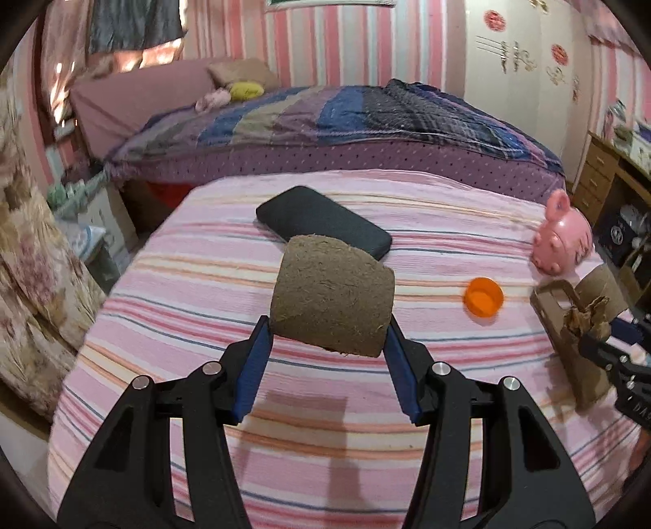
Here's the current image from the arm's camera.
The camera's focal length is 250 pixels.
The distance between the lens and pixel 440,381 is 6.5 cm.
In camera coordinates, pixel 378,46 has a depth of 179.4 cm.
The distance from the camera to pixel 261,61 comes out to 202.3 cm.
From the viewpoint of this photo, pixel 339,161 is 74.8 cm away.
In camera coordinates, pixel 238,439 has a depth of 12.9 cm.
